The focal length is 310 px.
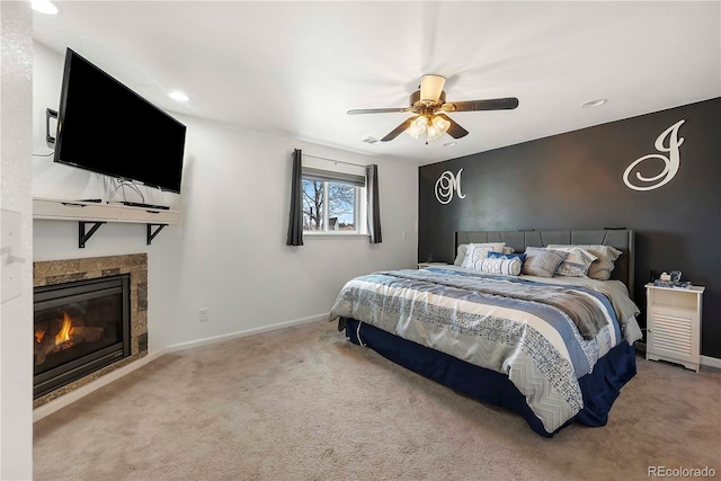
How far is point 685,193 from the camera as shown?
2959 millimetres

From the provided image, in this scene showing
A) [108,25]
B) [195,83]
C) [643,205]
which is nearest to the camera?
[108,25]

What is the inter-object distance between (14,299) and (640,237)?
4.38m

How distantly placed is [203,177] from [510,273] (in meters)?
3.43

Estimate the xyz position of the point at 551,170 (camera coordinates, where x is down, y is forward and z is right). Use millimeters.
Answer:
(-861, 3867, 2354)

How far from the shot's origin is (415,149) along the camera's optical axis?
4.45 meters

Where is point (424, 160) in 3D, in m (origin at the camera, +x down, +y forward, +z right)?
(-1.31, 5.13, 1.04)

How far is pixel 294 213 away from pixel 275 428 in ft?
8.10

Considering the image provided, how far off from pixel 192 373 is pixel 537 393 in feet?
8.52

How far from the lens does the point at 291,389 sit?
2.40 m

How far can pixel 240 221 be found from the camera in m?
3.59

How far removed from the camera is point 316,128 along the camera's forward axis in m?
3.63

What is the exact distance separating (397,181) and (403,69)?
293 cm

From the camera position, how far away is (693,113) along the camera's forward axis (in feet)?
9.53

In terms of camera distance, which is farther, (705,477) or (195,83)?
(195,83)

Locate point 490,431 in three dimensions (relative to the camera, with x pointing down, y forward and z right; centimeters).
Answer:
(115, 188, 78)

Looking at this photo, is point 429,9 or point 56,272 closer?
point 429,9

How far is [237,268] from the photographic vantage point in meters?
3.58

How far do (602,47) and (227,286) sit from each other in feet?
12.6

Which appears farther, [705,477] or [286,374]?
[286,374]

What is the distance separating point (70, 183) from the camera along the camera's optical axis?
2289 mm

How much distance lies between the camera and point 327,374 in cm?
264

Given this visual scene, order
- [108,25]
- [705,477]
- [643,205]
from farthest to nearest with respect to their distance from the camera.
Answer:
1. [643,205]
2. [108,25]
3. [705,477]
